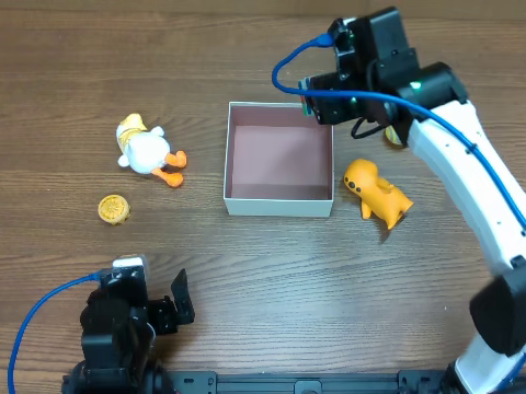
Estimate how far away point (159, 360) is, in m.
0.714
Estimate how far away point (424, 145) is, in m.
0.522
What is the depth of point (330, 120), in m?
0.685
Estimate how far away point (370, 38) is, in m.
0.573
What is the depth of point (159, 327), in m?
0.724
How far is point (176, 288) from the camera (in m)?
0.722
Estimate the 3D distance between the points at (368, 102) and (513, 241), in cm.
25.7
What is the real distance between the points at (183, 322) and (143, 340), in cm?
9.0
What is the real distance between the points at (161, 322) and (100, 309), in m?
0.134
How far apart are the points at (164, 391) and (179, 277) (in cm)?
16.1
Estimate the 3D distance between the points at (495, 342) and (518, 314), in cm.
7.5
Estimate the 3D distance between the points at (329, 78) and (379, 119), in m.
0.142
